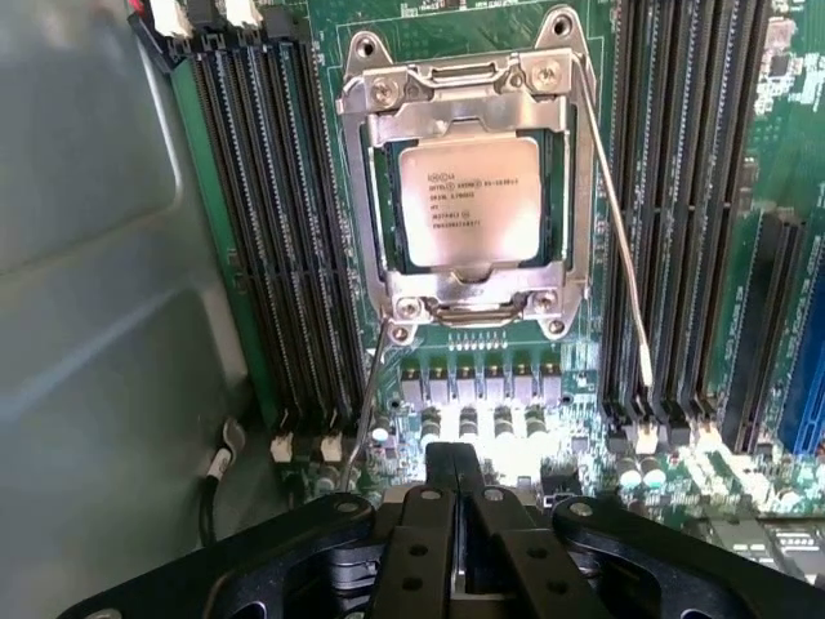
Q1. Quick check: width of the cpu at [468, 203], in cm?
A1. approximately 4.3 centimetres

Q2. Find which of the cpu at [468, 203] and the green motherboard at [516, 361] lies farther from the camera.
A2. the green motherboard

